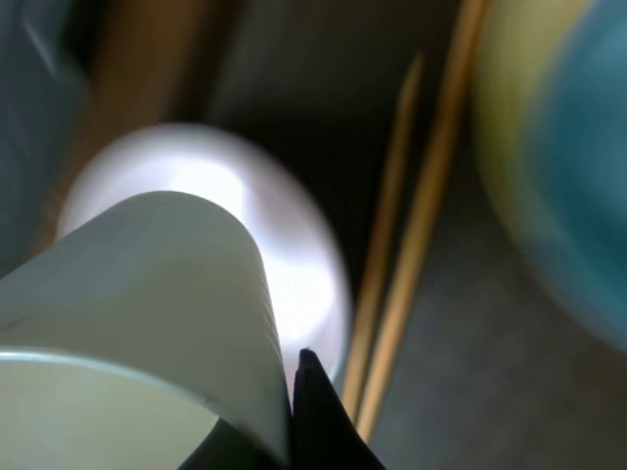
nearest to cam (the tilted white bowl at (127, 300)|the surface at (466, 218))	the tilted white bowl at (127, 300)
real distance the tilted white bowl at (127, 300) to the surface at (345, 152)	0.13 m
the surface at (495, 223) observed depth	0.17 m
